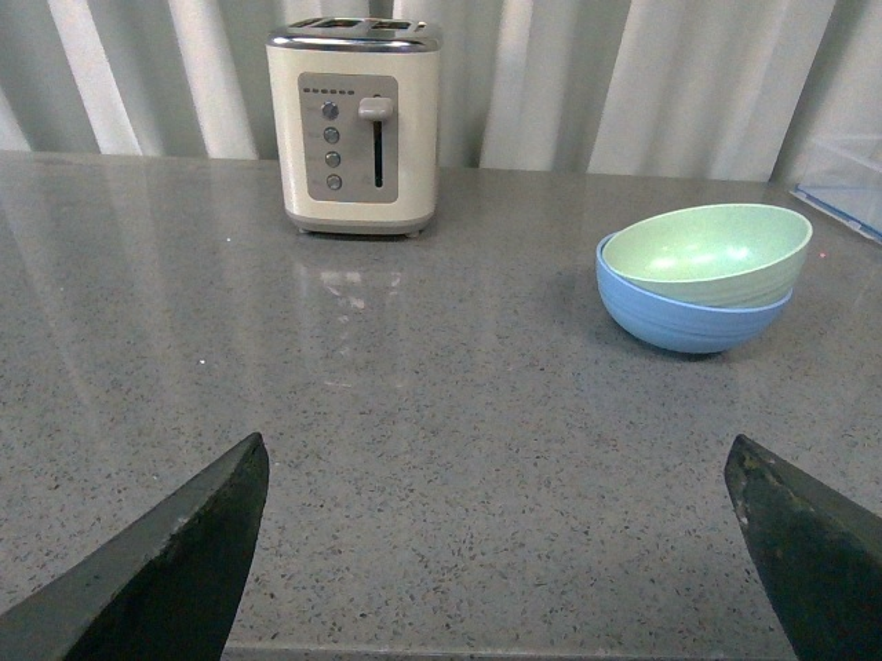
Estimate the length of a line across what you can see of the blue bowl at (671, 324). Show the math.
True size ~ 11.3 cm
Edge pixels: (597, 278), (763, 330)
Apparent size = sqrt((763 - 597)**2 + (330 - 278)**2) = 174 px
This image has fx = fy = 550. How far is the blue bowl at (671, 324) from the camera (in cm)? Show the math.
Depth = focal length * true size / apparent size = 550 * 11.3 / 174 = 35.7 cm
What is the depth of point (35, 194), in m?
0.640
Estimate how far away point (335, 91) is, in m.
0.464
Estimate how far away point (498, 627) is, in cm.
22.5
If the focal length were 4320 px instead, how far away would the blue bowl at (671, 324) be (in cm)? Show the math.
Depth = focal length * true size / apparent size = 4320 * 11.3 / 174 = 280.6 cm
